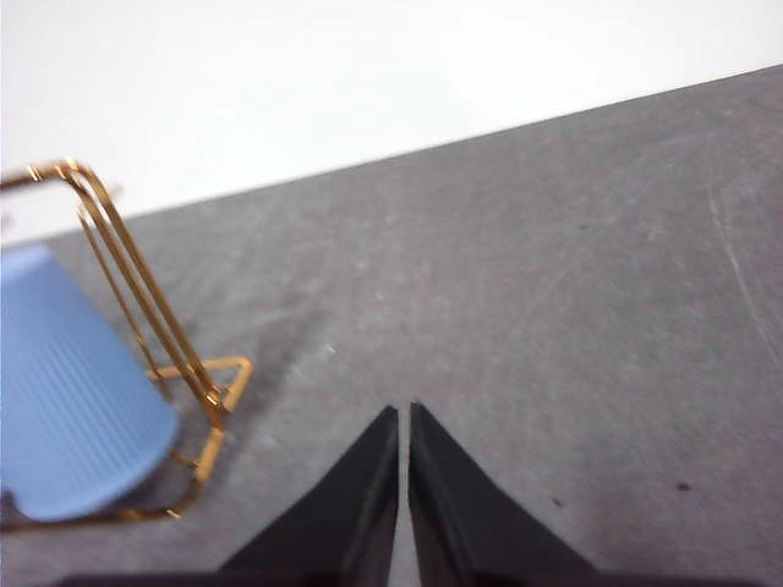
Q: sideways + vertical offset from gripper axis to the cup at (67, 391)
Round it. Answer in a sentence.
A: Go 15 cm to the left and 6 cm down.
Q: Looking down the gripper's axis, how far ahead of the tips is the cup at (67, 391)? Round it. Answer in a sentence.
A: I'd say 11 cm.
